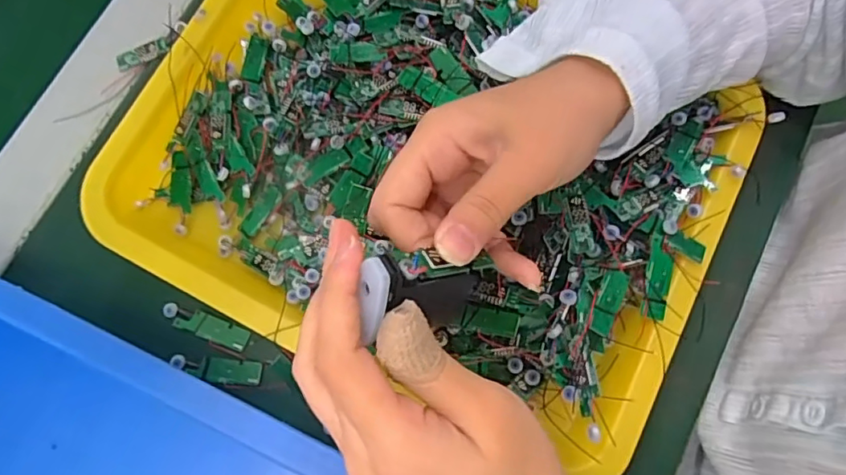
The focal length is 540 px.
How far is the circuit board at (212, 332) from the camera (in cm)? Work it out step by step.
Edge pixels: (177, 314), (248, 345)
Actual size ≈ 4.5 cm
Apparent size = √((248 - 177)² + (345 - 314)²) = 77 px
Depth = focal length · actual size / apparent size = 540 · 4.5 / 77 = 31.6 cm
